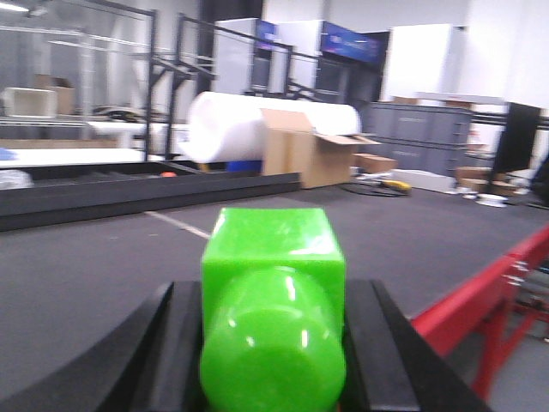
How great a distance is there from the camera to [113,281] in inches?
30.71

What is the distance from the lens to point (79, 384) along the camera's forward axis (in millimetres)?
75

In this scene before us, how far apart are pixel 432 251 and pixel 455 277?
132 mm

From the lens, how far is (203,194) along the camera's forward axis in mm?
1451

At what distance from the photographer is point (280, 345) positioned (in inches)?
3.31

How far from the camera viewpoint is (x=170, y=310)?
10.9 centimetres

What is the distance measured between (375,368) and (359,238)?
1084 millimetres

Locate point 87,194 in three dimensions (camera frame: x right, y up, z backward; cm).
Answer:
(-48.6, -2.2, -116.5)

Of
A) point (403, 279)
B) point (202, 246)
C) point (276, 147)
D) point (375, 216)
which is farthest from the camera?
point (276, 147)

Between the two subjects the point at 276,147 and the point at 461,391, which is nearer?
the point at 461,391

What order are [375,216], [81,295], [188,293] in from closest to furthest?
[188,293] → [81,295] → [375,216]

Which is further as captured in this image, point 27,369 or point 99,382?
point 27,369

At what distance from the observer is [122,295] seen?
0.730 metres

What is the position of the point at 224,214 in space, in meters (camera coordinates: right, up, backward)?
(-0.012, -0.009, -0.129)

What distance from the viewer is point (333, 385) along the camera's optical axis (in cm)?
8.6

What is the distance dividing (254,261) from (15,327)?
0.662 m

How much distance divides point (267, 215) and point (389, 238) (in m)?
1.101

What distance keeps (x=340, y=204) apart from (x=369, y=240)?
15.62 inches

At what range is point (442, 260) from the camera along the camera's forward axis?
105.2 cm

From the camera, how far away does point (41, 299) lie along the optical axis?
0.692 metres

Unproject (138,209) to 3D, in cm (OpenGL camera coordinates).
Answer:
(-37.3, -6.8, -125.7)

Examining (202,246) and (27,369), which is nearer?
(27,369)

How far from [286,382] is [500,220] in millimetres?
1709
